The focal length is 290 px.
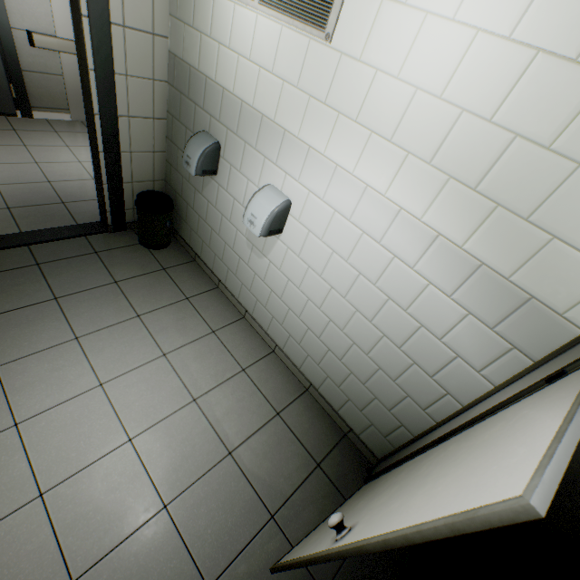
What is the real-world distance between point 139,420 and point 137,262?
176cm

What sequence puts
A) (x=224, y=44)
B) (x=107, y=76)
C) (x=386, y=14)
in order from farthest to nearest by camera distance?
(x=107, y=76), (x=224, y=44), (x=386, y=14)

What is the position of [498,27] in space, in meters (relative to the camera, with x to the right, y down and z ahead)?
(0.82, -1.03, 1.14)

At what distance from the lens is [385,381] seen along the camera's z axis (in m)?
2.08

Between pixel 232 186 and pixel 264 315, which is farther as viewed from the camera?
pixel 264 315

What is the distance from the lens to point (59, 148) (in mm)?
4309

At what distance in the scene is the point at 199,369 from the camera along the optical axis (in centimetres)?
256

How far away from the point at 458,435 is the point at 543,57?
5.33 feet

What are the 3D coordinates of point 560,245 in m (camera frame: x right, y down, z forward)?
(1.13, -0.19, 1.21)

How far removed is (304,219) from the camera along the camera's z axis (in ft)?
7.02

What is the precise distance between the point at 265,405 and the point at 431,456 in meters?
1.44

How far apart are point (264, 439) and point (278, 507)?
1.48 ft

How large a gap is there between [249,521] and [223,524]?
17cm

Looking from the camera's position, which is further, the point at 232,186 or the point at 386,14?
the point at 232,186

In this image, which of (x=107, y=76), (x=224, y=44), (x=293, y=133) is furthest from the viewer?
(x=107, y=76)

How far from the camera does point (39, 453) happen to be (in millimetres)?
1839

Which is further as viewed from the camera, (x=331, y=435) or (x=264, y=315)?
(x=264, y=315)

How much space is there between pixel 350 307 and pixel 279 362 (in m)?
1.11

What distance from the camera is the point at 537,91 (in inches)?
44.0

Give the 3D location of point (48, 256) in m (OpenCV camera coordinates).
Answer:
(-2.42, -0.34, 2.91)

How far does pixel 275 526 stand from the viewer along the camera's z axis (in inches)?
76.7

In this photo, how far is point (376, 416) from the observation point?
2.25 meters

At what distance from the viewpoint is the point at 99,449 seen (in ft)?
6.38
